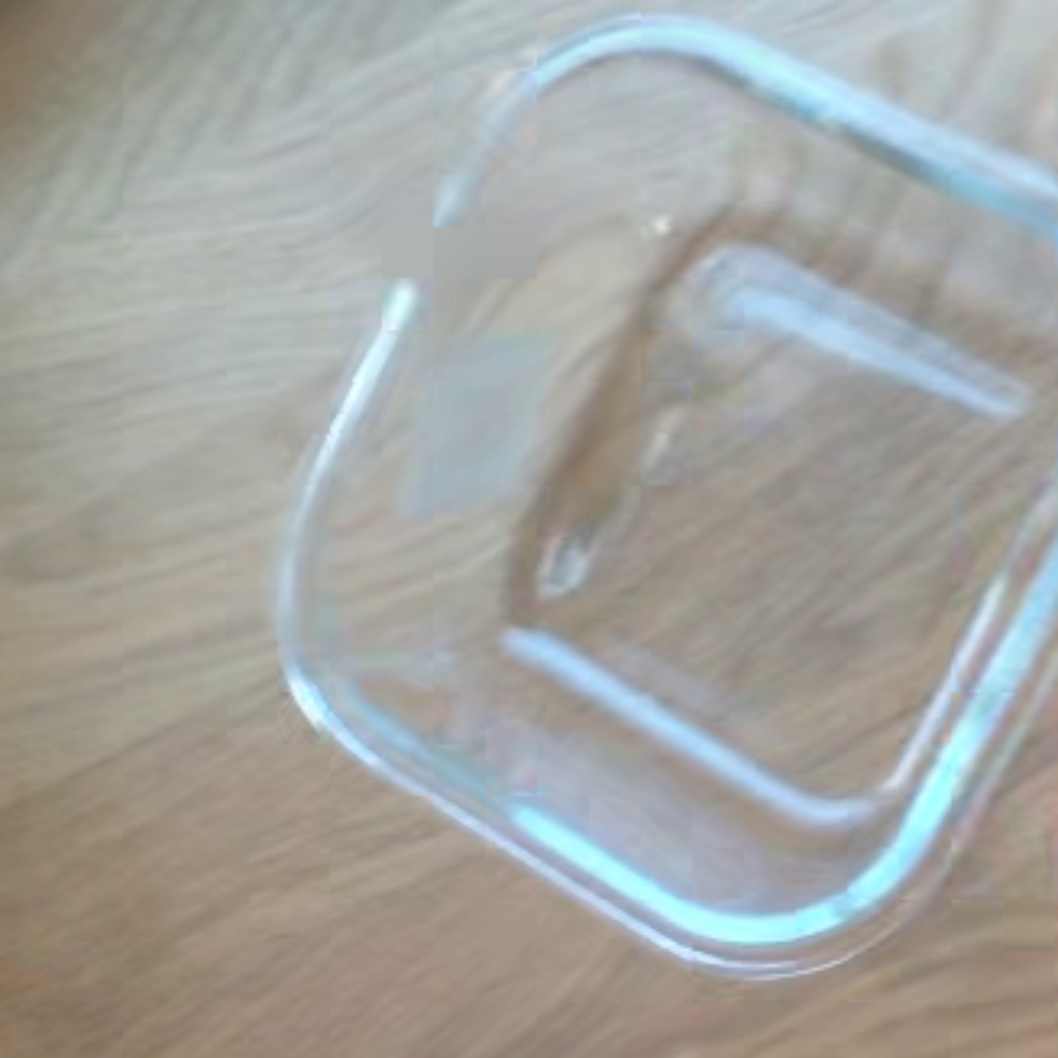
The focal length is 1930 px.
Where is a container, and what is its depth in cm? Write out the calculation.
Pixel: (729, 480)
Edge pixels: (533, 869), (902, 109)
Apparent span = sqrt((902 - 533)^2 + (869 - 109)^2) = 845 px
Physical span: about 15.7 cm
Distance from the camera = focal length * physical span / apparent span = 1930 * 15.7 / 845 = 35.9 cm
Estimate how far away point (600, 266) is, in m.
0.369
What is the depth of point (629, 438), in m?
0.366
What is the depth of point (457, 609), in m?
0.378
